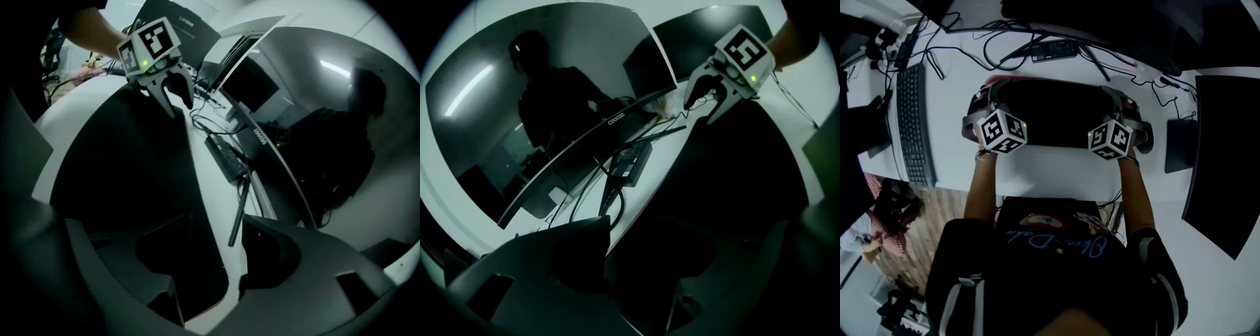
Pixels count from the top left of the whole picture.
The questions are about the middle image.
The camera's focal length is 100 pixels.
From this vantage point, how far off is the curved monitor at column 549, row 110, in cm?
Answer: 12.5 cm or so.
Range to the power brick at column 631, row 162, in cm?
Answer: Around 19.9 cm.
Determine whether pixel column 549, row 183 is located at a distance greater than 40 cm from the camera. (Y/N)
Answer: N
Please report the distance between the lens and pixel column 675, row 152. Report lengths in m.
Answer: It's roughly 0.205 m from the lens.
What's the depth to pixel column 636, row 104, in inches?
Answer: Approximately 8.6 in.
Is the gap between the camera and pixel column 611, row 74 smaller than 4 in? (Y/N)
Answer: N
